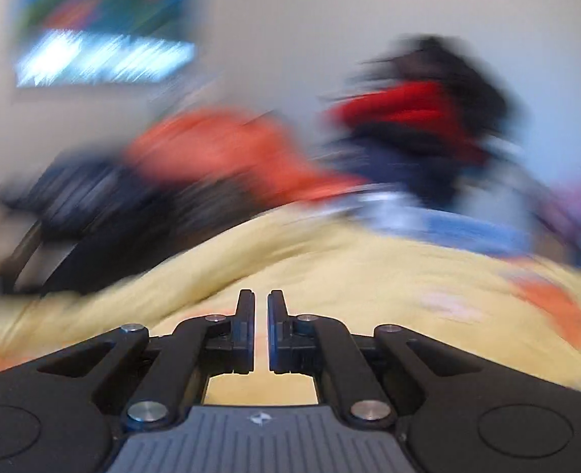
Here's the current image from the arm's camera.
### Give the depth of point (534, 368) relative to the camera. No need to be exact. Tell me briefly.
Close to 0.3 meters.

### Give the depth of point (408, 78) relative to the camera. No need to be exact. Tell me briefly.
Close to 1.6 meters.

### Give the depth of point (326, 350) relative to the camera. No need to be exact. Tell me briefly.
Close to 0.1 meters.

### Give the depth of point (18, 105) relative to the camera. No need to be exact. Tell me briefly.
Close to 1.4 meters.

